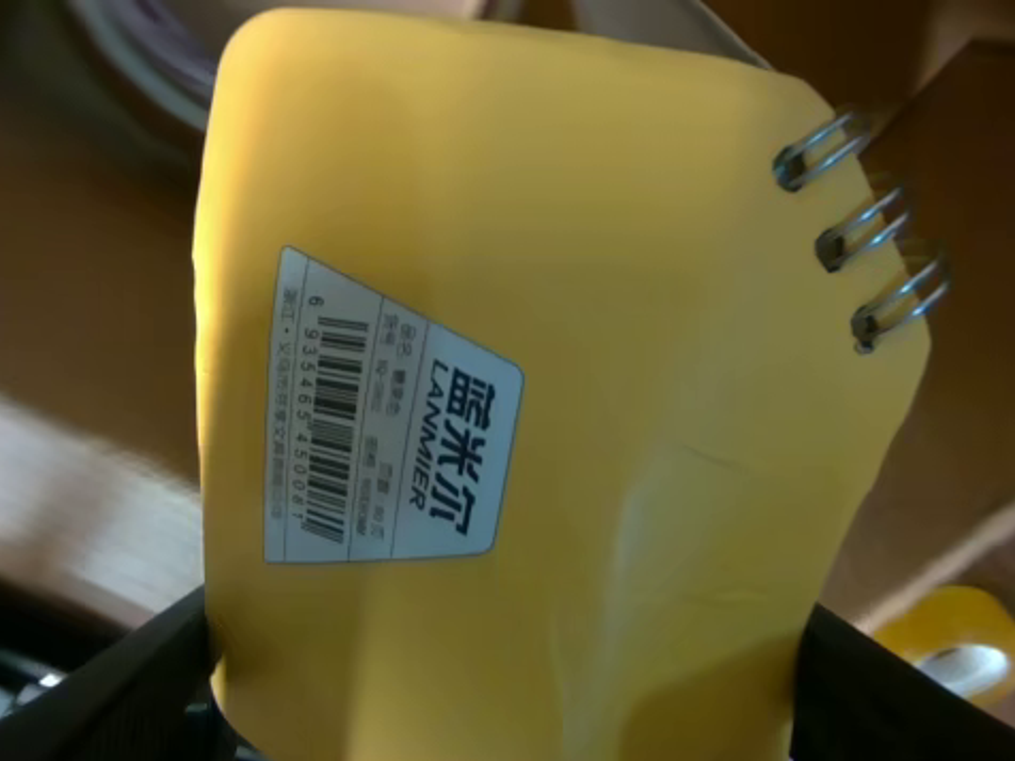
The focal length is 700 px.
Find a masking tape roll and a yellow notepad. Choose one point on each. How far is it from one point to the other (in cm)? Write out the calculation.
Masking tape roll: at (956, 636), depth ≈ 25.0 cm
Yellow notepad: at (553, 414), depth ≈ 7.0 cm
Offset across the image ≈ 18.7 cm
Depth offset = 25.0 − 7.0 = 18.0 cm
Distance = √(offset across the image² + depth offset²) = √(18.7² + 18.0²) = 26.0 cm
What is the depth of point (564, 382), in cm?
6.9
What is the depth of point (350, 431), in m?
0.072
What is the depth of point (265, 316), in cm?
7.1
